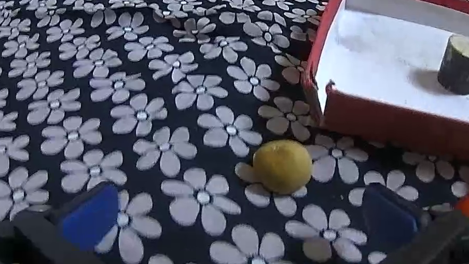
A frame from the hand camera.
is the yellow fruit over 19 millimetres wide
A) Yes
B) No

A

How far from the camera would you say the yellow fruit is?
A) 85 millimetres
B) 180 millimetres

B

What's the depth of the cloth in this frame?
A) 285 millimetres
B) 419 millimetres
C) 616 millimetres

A

